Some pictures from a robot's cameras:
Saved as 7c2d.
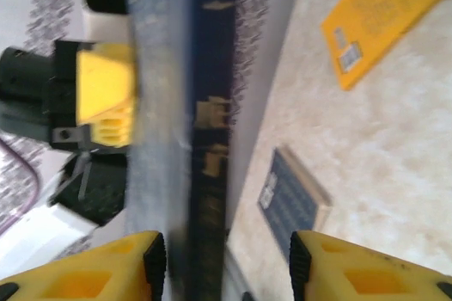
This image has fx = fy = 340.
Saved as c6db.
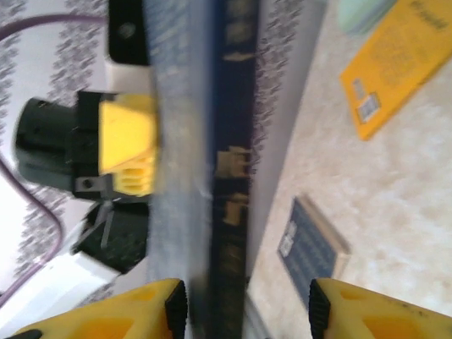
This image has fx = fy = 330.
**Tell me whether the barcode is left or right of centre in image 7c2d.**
right

